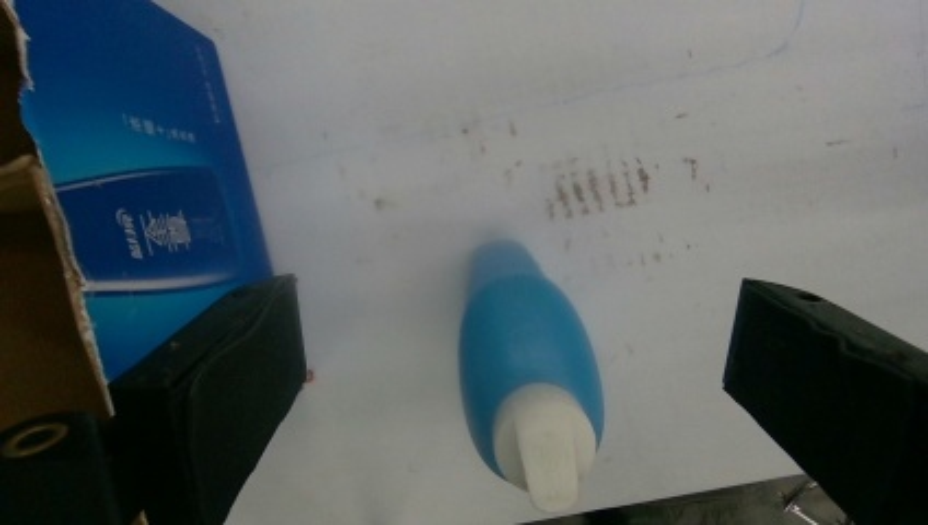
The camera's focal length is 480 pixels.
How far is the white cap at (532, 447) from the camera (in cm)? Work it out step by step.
Real size ≈ 3.1 cm
Endpoints: (495, 447), (594, 447)
Size in the image = 594 - 495 = 99 px
Distance = focal length * real size / size in the image = 480 * 3.1 / 99 = 15.0 cm
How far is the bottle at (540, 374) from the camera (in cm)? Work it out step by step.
Real size ≈ 5.0 cm
Endpoints: (463, 384), (595, 367)
Size in the image = sqrt((595 - 463)^2 + (384 - 367)^2) = 133 px
Distance = focal length * real size / size in the image = 480 * 5.0 / 133 = 18.0 cm
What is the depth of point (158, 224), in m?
0.221
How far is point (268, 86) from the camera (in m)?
0.316
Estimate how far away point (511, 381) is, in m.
0.164
